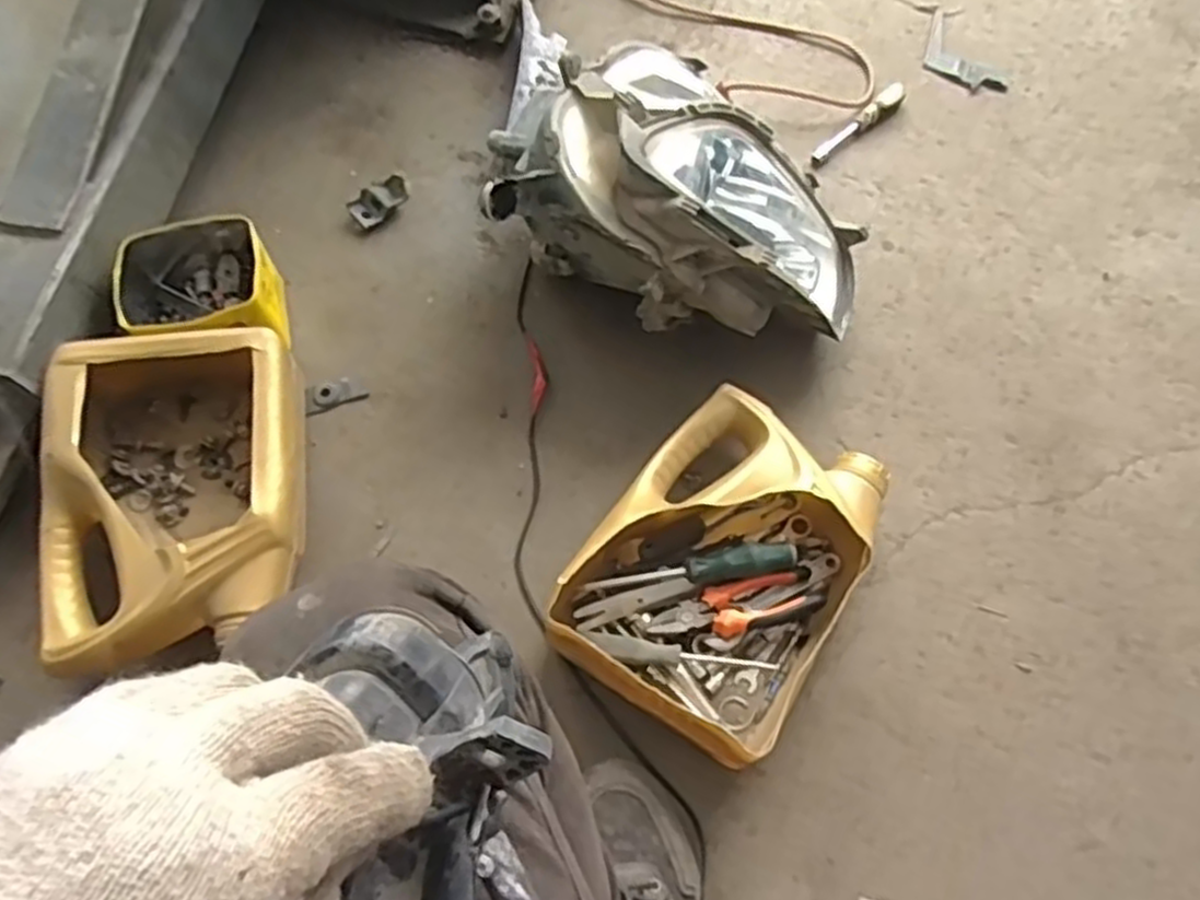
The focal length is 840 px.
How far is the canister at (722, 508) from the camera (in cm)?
72.9
